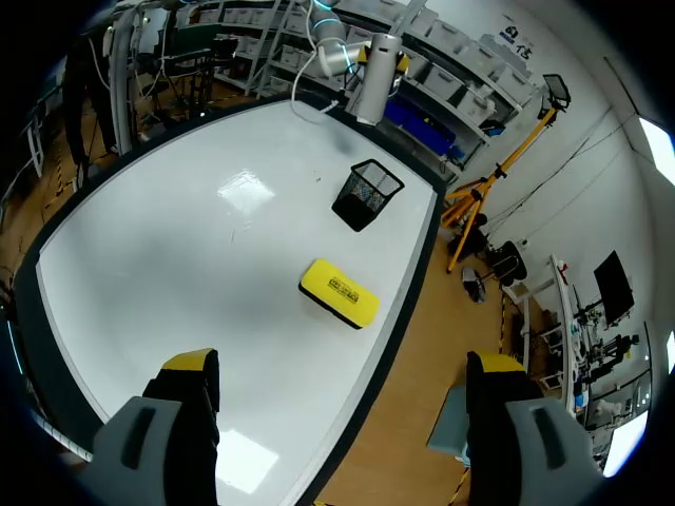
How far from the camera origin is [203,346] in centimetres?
21.0

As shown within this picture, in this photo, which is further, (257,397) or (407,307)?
(407,307)

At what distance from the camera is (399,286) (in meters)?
0.378

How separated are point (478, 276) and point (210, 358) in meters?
2.294

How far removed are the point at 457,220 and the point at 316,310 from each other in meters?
2.056

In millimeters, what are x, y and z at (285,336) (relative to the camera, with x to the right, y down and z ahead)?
(-72, 99, 260)

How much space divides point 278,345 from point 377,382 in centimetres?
14.5

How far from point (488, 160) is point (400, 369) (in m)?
2.109

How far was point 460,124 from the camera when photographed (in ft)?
5.486

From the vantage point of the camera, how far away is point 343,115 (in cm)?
66.6

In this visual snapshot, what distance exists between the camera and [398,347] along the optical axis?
32.1cm

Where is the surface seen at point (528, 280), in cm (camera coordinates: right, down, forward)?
(261.0, 32.1, 230.0)

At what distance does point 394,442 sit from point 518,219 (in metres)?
2.520

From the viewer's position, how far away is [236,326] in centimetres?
24.1

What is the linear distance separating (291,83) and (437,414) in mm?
3112

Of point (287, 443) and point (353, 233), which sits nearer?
point (287, 443)

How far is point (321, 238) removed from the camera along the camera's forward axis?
1.183 ft

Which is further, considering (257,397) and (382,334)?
(382,334)

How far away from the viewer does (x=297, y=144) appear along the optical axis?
1.554 ft

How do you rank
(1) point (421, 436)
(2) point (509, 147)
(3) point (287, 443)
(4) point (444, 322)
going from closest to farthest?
(3) point (287, 443) < (1) point (421, 436) < (4) point (444, 322) < (2) point (509, 147)

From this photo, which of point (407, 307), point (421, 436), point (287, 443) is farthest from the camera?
point (421, 436)

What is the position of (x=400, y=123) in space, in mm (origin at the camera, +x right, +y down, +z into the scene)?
(484, -1135, 1590)

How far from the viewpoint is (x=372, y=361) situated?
0.288 metres
